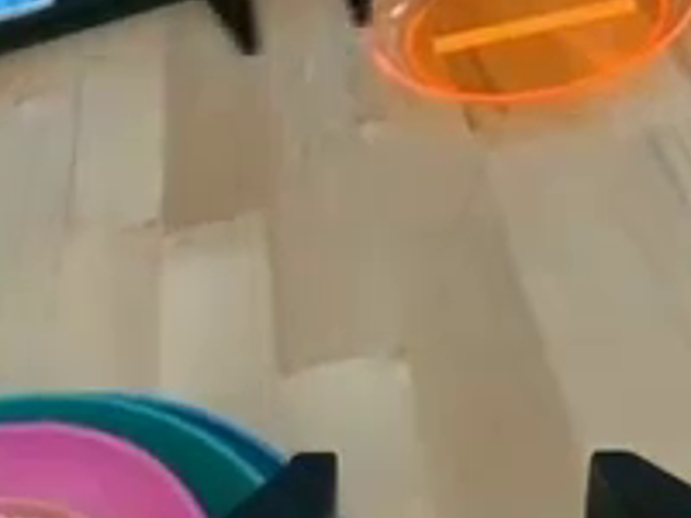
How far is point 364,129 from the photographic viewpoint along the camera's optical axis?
0.502m

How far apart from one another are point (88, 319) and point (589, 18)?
263 mm

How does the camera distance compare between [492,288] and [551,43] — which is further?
[551,43]

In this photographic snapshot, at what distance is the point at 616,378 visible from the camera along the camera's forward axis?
0.368 metres

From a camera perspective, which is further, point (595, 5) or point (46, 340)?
point (595, 5)

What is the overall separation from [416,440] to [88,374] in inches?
5.44

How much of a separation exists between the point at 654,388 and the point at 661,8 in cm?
22.0

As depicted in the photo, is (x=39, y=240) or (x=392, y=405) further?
(x=39, y=240)

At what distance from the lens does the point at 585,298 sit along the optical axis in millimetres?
396

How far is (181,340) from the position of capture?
43.3cm

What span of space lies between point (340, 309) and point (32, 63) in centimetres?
28.8

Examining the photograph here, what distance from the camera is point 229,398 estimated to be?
1.325ft

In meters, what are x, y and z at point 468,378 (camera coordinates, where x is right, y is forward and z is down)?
(0.042, 0.384, 0.041)

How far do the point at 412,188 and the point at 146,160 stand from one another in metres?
0.137

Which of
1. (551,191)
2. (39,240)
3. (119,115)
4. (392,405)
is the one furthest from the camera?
(119,115)

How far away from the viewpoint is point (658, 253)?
0.404m

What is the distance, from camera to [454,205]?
45.1 cm

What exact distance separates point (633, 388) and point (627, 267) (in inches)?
2.20

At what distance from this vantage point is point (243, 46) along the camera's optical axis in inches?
14.97

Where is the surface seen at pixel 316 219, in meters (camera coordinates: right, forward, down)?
(-0.012, 0.465, -0.016)

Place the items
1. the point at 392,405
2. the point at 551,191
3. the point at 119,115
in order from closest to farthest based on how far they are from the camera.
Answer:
the point at 392,405, the point at 551,191, the point at 119,115

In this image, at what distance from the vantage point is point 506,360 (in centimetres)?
38.5

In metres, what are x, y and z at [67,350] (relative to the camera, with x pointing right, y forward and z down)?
(-0.110, 0.444, 0.037)
